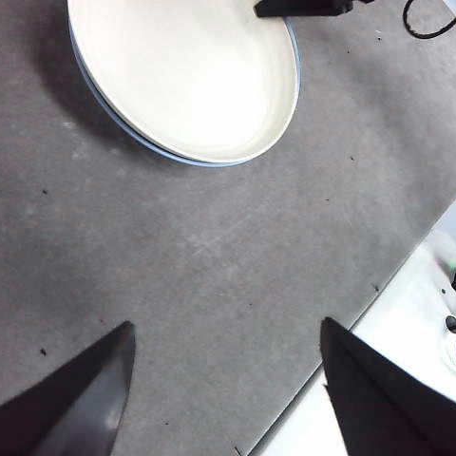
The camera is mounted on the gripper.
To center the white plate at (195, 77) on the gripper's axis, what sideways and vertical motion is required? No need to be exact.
3 centimeters left and 6 centimeters up.

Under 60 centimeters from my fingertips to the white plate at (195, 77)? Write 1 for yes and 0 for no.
1

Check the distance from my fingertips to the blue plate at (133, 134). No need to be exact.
About 25 centimeters.

